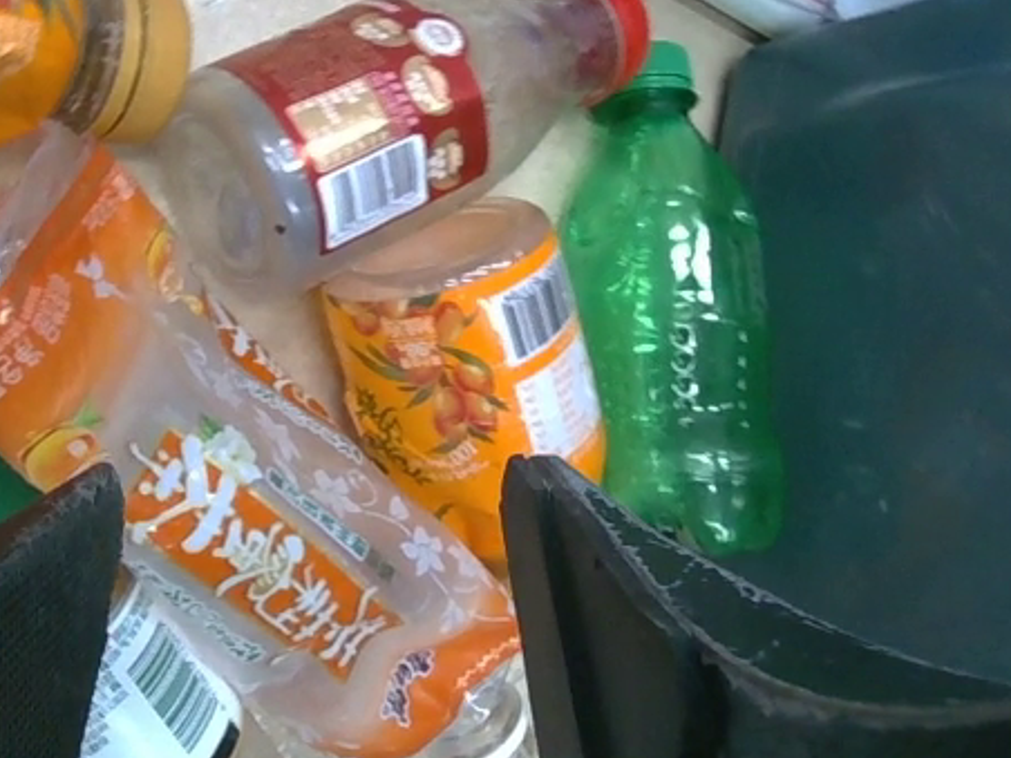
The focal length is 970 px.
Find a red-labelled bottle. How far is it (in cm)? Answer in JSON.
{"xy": [379, 130], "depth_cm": 21.9}
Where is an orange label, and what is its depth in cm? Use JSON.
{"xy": [278, 544], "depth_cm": 20.1}
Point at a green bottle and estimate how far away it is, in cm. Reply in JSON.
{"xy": [681, 309], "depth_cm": 28.4}
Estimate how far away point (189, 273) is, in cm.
22.6
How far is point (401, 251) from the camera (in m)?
0.240
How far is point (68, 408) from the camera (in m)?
0.170
